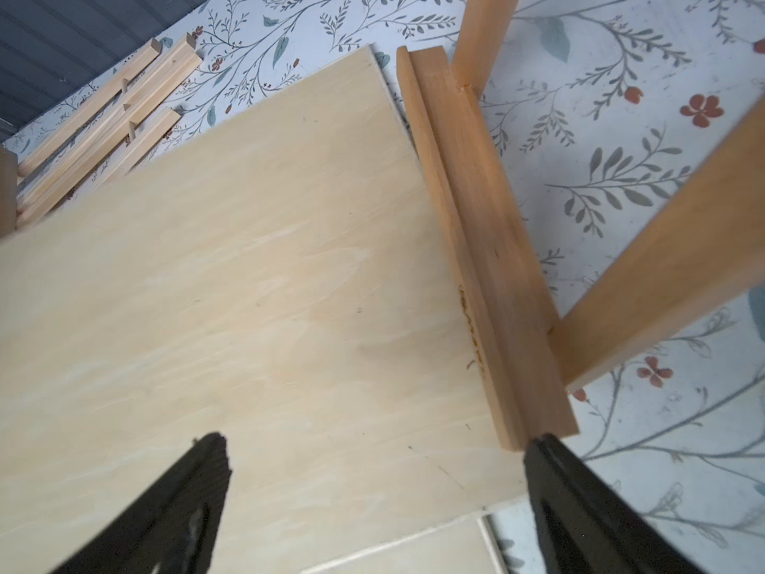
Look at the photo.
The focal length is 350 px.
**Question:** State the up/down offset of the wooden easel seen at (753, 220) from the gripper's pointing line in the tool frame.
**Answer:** up: 2.7 inches

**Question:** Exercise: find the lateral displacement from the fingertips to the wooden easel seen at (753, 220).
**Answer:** right: 2.2 inches

